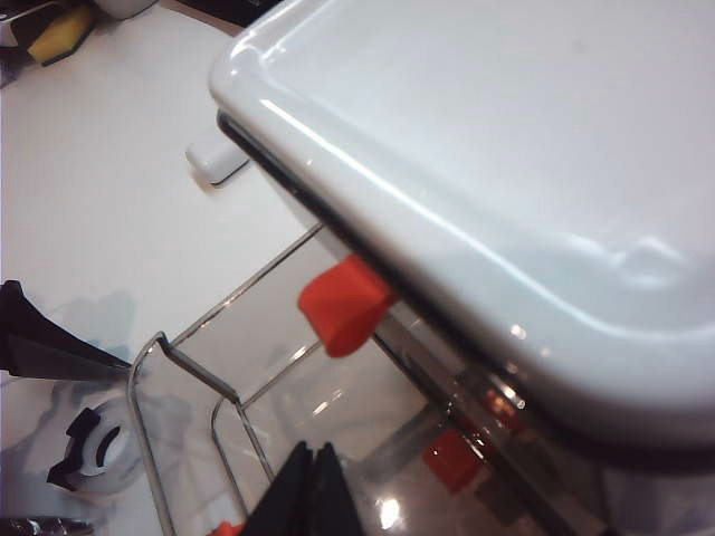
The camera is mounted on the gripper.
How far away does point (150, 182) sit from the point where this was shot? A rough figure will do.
The camera is 43 cm from point (150, 182).

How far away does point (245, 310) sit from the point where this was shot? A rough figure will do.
The camera is 30 cm from point (245, 310).

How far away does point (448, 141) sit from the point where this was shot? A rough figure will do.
The camera is 7 cm from point (448, 141).

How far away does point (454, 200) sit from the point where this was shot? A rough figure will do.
The camera is 7 cm from point (454, 200).

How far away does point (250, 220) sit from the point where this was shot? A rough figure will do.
The camera is 35 cm from point (250, 220).

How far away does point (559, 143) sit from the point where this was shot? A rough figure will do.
The camera is 7 cm from point (559, 143).

